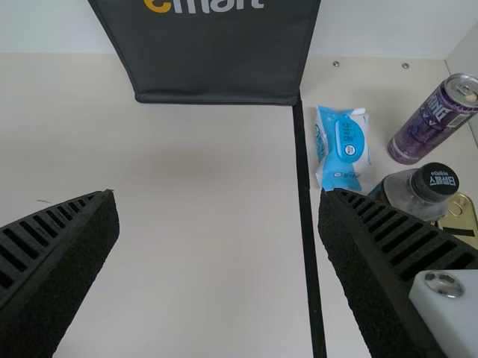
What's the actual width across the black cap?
Just about 0.041 m.
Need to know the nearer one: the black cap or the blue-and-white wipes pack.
Closer: the black cap
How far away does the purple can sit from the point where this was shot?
Its depth is about 0.357 m.
